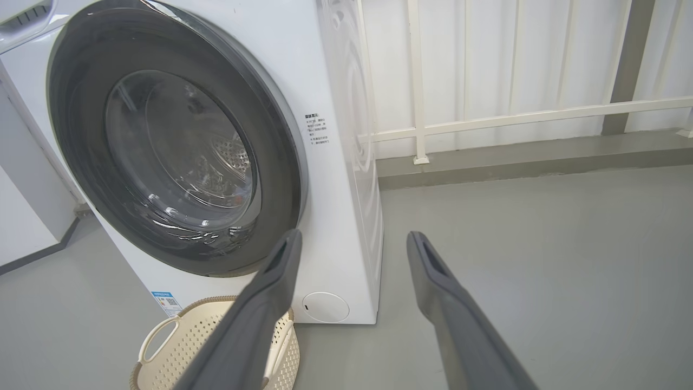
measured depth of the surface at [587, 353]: 0.444 m
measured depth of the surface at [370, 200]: 0.623 m
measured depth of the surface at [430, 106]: 1.111 m
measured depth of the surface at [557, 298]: 0.557 m
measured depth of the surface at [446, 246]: 0.788 m
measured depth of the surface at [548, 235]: 0.744 m
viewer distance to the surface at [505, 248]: 0.732 m
